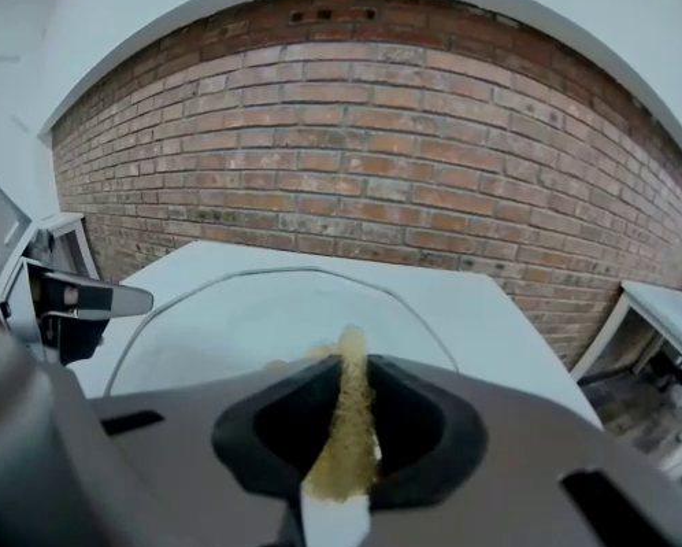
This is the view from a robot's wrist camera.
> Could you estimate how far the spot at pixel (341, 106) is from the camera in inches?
16 inches
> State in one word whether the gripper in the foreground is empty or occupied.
Occupied
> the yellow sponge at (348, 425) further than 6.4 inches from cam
no
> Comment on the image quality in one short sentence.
The image is somewhat soft, with strong wide-angle distortion that makes straight lines look curved.
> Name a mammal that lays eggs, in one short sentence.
The echidna is a mammal that lays eggs.
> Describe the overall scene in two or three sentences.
A gripper with dark jaws holds a yellowish, porous-looking item with a white part at its near end, over a white table with a large round, thin-rimmed object on it. A brick wall fills the background, and part of another robotic device is visible at the left. Pieces of other white furniture show at the sides.
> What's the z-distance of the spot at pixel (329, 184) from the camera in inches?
20 inches
